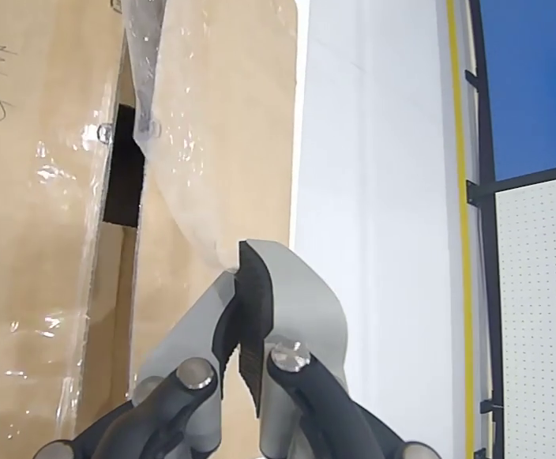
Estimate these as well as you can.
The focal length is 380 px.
farther from lens, the spot at (176, 147) or the spot at (339, 253)	The spot at (339, 253)
the spot at (185, 205) range from camera	7.2 in
depth reading for the spot at (413, 374)	66.2 in
measured depth of the spot at (318, 164)	58.3 in
the spot at (302, 55) depth (from camera)	20.9 in
depth reading for the spot at (286, 13)	10.8 in
